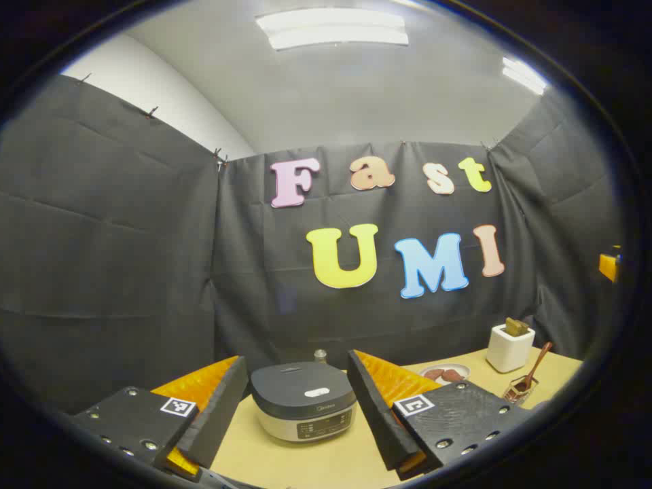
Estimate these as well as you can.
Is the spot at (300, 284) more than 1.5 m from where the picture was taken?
nope
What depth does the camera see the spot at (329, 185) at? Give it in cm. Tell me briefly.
The distance between the lens and the spot at (329, 185) is 117.3 cm.
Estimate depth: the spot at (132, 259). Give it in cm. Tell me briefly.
Measured from the camera, the spot at (132, 259) is 59.9 cm away.
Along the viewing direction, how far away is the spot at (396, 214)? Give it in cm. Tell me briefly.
The estimated depth of the spot at (396, 214) from the camera is 107.7 cm.
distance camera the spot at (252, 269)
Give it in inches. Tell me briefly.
The distance from the camera to the spot at (252, 269) is 41.1 in.
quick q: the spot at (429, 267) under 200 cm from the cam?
yep
